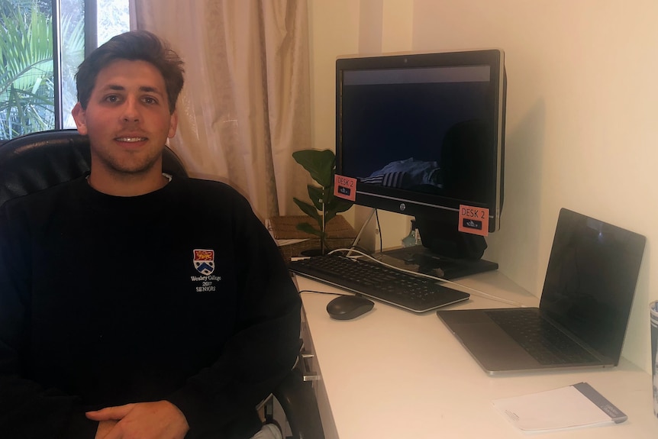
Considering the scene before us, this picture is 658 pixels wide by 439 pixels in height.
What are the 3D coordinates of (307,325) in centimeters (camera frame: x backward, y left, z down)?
(-116, 5, 23)

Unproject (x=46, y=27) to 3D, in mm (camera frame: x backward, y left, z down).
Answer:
(-2143, 1133, -771)

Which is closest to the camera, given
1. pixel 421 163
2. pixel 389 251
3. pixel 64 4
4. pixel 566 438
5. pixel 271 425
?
pixel 566 438

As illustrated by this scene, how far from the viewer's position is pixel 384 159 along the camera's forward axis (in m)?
1.48

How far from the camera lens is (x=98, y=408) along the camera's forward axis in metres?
1.04

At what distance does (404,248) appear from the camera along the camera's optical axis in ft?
5.42

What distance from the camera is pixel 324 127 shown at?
2.13 metres

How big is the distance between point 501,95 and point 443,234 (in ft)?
1.55

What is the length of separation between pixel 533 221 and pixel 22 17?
81.9 inches

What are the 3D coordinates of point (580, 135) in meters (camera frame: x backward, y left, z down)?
(-1.08, -0.51, -0.17)

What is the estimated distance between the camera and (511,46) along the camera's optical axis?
1.33m

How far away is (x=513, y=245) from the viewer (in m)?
1.37

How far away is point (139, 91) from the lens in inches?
48.4

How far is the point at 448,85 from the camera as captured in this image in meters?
1.27

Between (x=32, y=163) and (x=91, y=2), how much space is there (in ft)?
3.71

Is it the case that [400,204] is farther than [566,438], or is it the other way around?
[400,204]

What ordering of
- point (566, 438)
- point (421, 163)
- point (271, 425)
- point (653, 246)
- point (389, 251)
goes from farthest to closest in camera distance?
1. point (389, 251)
2. point (421, 163)
3. point (271, 425)
4. point (653, 246)
5. point (566, 438)

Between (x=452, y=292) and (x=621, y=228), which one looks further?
(x=452, y=292)

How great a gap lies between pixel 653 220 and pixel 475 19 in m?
0.83

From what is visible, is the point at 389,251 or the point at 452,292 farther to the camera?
the point at 389,251

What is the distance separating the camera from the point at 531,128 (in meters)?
1.27

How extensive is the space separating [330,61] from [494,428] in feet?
5.35

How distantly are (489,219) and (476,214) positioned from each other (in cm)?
3
